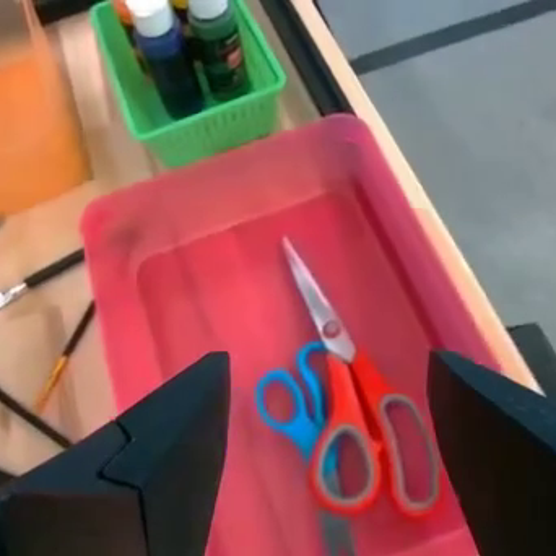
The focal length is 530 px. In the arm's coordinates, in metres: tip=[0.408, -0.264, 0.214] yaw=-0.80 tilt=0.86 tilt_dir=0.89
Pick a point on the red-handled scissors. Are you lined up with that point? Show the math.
Red-handled scissors: at (363, 397)
Spot straight below the gripper: (358, 496)
Error right in the picture ≈ 0.006 m
Error up in the picture ≈ 0.055 m
Picture right, in the arm's axes = (cos(yaw), sin(yaw)) = (cos(-0.80), sin(-0.80)) = (0.697, -0.717)
Picture up, in the arm's axes = (-sin(yaw), cos(yaw)) = (0.717, 0.697)
Move = error right × picture right + error up × picture up = 0.006 × (0.697, -0.717) + 0.055 × (0.717, 0.697) = (0.044, 0.034) m
New position = tip + move = (0.408, -0.264) + (0.044, 0.034) = (0.452, -0.230) m
Length of the move = √(0.044² + 0.034²) = 0.056 m
Lined up (within 0.02 m)? 0.056 ≥ 0.02, so no
